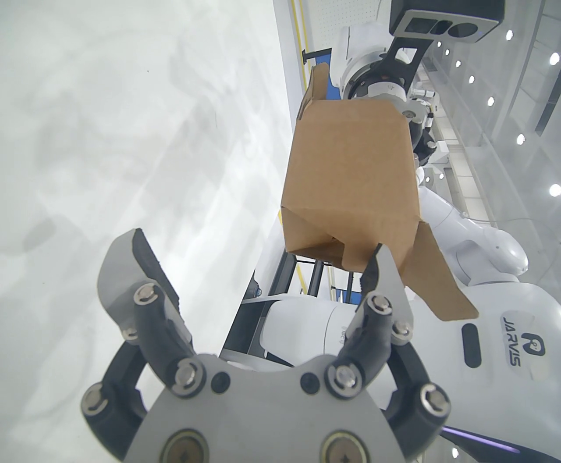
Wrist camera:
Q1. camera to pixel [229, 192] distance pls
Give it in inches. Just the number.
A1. 14.1

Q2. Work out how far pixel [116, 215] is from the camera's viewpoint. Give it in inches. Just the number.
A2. 7.4

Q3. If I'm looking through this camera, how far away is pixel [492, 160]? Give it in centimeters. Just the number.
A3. 394.2

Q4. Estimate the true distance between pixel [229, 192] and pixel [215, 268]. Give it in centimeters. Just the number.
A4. 13.0

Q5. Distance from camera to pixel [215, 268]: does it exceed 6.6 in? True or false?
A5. True

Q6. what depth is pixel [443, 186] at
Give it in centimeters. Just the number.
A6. 464.0

